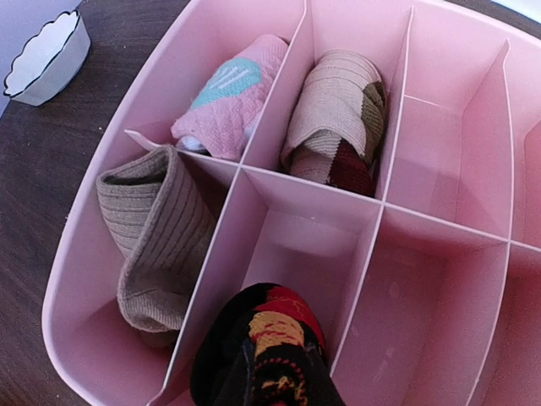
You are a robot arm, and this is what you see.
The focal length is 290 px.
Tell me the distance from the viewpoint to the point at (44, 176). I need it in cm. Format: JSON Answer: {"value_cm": 22.7}
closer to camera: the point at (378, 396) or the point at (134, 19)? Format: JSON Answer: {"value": "point at (378, 396)"}
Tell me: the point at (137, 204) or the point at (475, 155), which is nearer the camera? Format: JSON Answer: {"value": "point at (137, 204)"}
